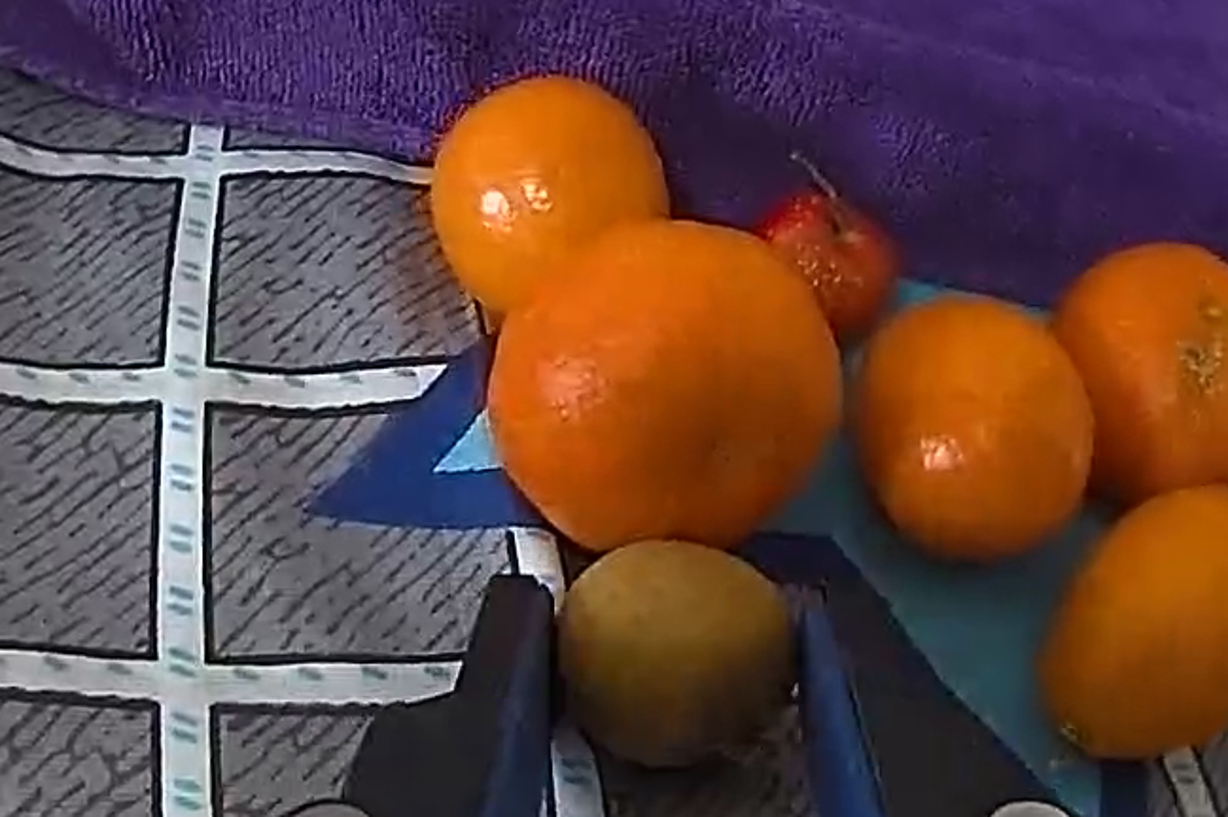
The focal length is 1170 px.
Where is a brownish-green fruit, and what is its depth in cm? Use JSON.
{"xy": [674, 645], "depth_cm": 11.0}
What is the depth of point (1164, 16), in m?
0.268
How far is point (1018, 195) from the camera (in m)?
0.171
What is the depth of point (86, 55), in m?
0.154
